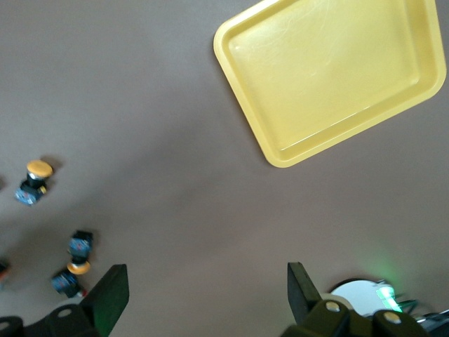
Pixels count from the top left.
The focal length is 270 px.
[request] Within the frame, could more equal-width items be lined up side by side to the left of the yellow tray at pixel (x=318, y=70) than to its right?
[reply] Yes
[request] Pushing the yellow tray at pixel (x=318, y=70) from its left side in the image, would it travel toward the edge or the middle of the photo?
[reply] The edge
